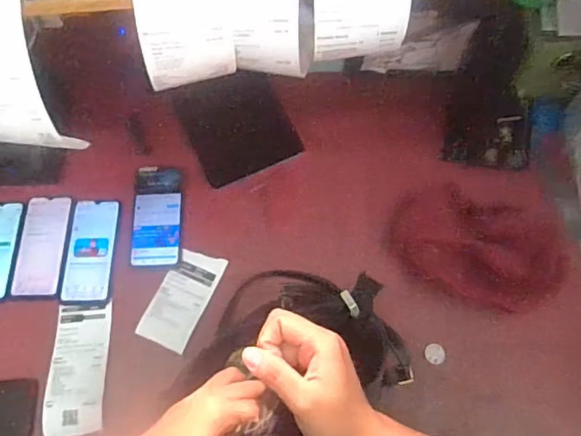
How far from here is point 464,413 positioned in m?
0.703

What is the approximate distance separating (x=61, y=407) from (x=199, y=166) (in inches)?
15.84

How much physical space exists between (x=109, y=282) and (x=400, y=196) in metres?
0.456

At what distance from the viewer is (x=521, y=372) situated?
0.725 meters

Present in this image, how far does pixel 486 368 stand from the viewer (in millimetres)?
725

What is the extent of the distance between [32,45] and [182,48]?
0.124m

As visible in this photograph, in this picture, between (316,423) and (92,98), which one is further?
(92,98)

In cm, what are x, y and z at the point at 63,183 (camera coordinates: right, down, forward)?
(-36.4, -5.5, 82.7)

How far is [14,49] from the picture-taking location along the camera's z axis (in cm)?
43.2

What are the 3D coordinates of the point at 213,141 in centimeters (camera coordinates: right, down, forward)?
(-12.6, -12.5, 84.3)

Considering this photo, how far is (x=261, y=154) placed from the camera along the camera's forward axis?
0.849 m

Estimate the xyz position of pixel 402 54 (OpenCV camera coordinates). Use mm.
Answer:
(187, -273, 858)

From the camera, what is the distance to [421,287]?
747 millimetres

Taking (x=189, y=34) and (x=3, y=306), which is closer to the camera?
(x=189, y=34)

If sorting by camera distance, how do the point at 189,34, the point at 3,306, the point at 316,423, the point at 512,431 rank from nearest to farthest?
the point at 316,423 → the point at 189,34 → the point at 512,431 → the point at 3,306

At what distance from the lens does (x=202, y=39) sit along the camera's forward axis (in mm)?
439

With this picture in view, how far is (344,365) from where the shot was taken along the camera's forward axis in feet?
1.280

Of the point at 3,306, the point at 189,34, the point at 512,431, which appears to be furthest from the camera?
the point at 3,306

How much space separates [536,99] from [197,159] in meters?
0.555

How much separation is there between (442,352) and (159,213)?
46.9cm

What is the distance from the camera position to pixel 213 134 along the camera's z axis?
844mm

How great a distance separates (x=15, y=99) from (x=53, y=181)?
403mm

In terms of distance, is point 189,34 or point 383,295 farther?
point 383,295
